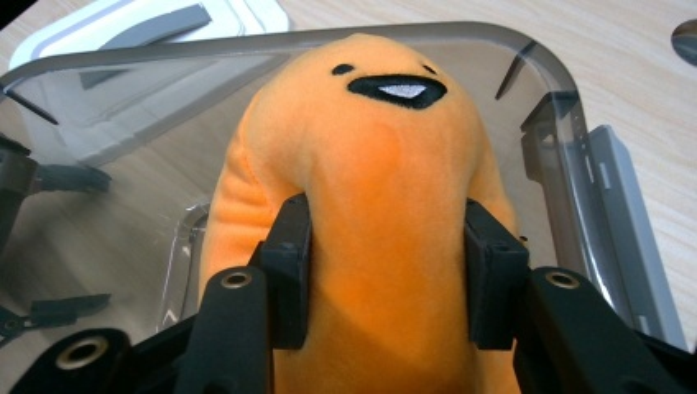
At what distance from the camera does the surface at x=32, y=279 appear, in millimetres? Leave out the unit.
261
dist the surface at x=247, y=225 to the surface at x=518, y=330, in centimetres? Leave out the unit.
8
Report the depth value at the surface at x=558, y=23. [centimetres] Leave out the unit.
29
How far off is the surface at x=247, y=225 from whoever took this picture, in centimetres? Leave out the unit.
11
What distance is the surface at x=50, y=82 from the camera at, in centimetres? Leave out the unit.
16
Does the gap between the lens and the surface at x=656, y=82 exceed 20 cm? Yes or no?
yes
